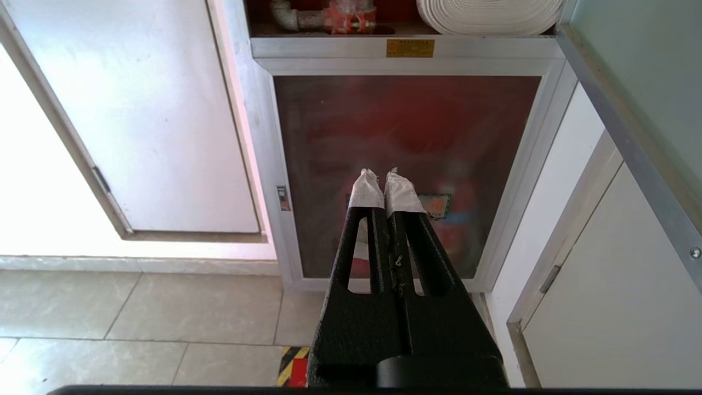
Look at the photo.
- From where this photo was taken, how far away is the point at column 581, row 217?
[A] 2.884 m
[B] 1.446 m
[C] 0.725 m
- C
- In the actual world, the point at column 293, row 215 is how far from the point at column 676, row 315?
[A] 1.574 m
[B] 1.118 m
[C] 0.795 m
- C
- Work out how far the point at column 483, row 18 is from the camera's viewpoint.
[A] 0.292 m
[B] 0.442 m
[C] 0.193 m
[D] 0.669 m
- D
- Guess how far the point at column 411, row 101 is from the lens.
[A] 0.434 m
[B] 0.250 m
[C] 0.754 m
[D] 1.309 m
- C
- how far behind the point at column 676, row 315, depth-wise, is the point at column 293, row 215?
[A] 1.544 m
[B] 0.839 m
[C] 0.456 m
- C
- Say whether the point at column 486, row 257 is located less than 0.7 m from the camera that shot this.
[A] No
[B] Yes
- A
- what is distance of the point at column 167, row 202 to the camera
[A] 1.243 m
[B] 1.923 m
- A
